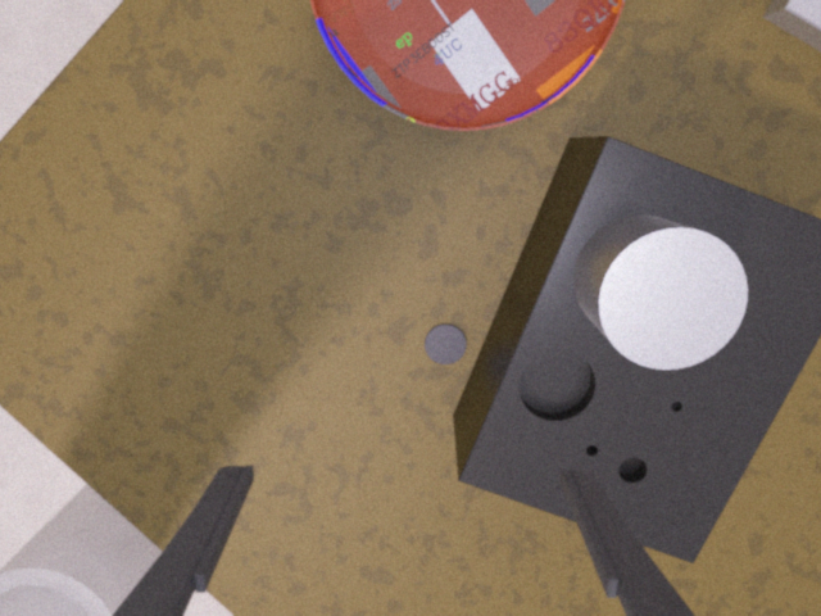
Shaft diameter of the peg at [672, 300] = 5.0 cm
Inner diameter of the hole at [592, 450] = 0.5 cm
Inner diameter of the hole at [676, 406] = 0.5 cm
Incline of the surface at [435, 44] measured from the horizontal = 0 deg
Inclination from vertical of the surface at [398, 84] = 68 deg
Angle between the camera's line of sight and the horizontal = 76 deg
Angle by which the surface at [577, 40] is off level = 25 deg
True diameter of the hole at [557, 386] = 3.2 cm
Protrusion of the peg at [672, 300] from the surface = 4.2 cm
